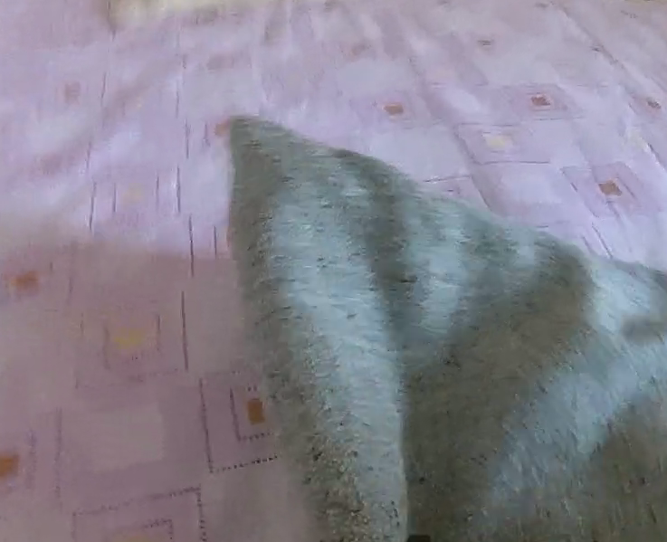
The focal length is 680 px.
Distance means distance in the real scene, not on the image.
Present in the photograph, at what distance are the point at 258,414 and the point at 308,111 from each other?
0.176 m

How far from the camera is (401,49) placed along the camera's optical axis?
1.259ft

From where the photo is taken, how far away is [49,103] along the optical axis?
336 mm

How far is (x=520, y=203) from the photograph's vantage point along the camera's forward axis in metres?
0.278

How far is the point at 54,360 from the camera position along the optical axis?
212 mm

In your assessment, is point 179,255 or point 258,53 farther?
point 258,53

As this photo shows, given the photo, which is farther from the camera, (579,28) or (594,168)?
(579,28)

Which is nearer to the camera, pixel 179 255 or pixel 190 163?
pixel 179 255

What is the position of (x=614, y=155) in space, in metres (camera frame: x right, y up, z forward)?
(0.137, 0.062, 0.314)

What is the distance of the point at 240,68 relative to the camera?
358 mm

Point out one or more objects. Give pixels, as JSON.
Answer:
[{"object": "pants", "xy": [557, 395]}]

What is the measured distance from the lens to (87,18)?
425 millimetres

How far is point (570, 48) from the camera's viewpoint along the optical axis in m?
0.411

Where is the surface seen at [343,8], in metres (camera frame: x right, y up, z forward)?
(0.004, 0.177, 0.429)

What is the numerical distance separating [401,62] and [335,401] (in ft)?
0.892

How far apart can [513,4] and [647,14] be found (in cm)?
13.0

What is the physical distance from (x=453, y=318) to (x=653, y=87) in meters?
0.282

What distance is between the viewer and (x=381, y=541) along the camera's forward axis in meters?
0.121
